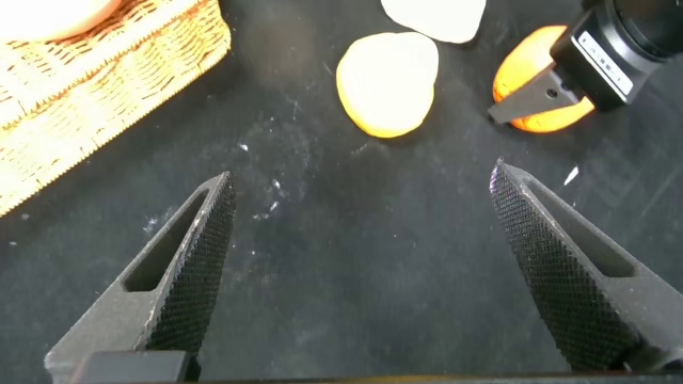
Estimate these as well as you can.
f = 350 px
(1) Am I right that the spot at <172, 104> is closer to the camera than the spot at <172, 312>, or not? (Y/N)
Solution: N.
(2) Report the depth value at the spot at <574, 150>.
Solution: Approx. 290 millimeters.
(3) distance from the spot at <574, 150> to the spot at <424, 178>?
Solution: Approx. 140 millimeters.
(4) I'd like to know the distance between the spot at <172, 104> and the spot at <172, 312>.
Solution: Approx. 221 millimeters.
